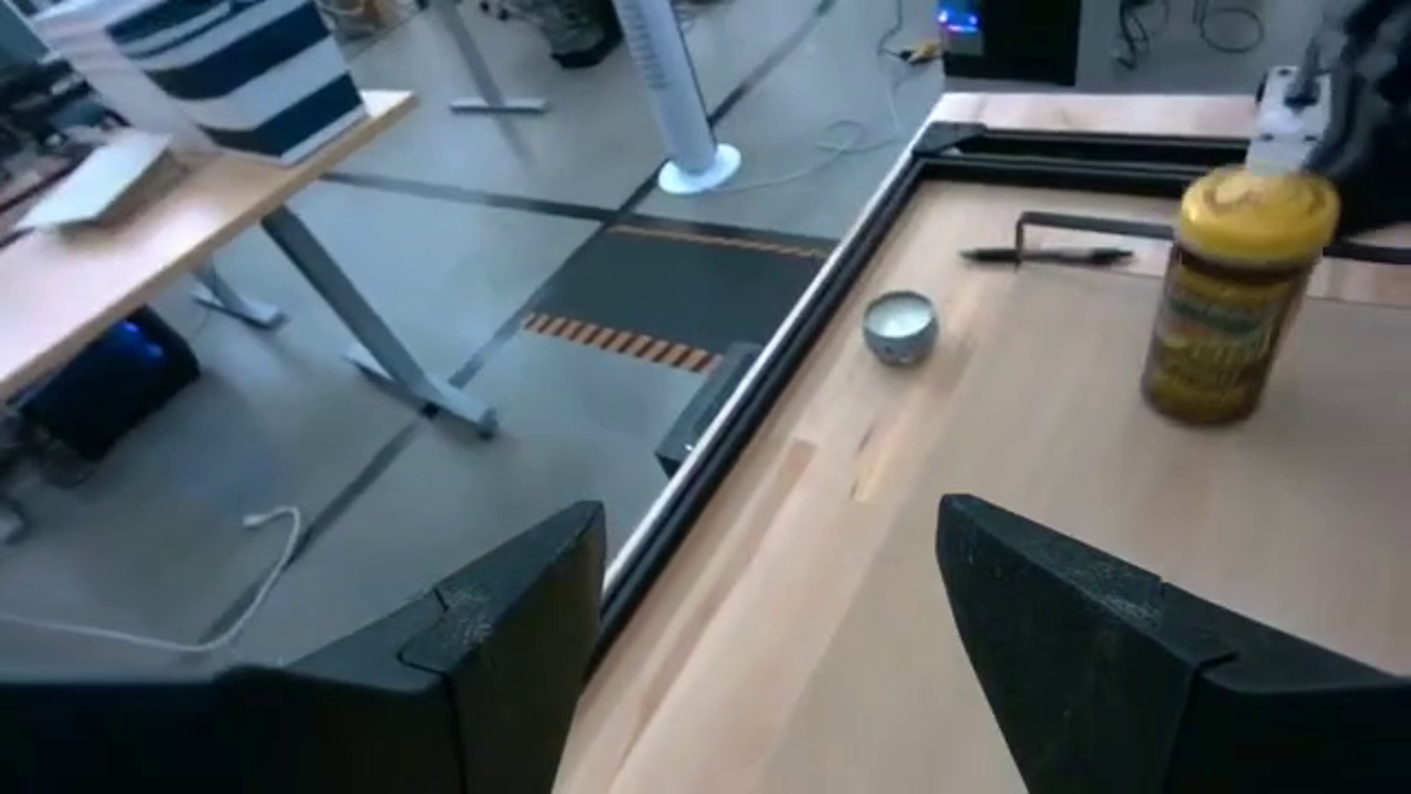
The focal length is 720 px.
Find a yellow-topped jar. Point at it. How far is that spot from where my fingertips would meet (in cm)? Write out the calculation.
Where the fingertips would meet: pixel (776, 528), depth: about 11.0 cm
Yellow-topped jar: pixel (1257, 223), depth: about 25.9 cm
Forward = object depth - fingertip depth = 25.9 - 11.0 = 14.9 cm
Right of the fingertips: about 19.1 cm
Down from the fingertips: about -8.5 cm
Total distance = sqrt(forward^2 + right^2 + down^2) = sqrt(14.9^2 + 19.1^2 + (-8.5)^2) = 25.7 cm
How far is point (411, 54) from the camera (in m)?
4.629
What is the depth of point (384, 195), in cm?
325.9
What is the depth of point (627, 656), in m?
0.496
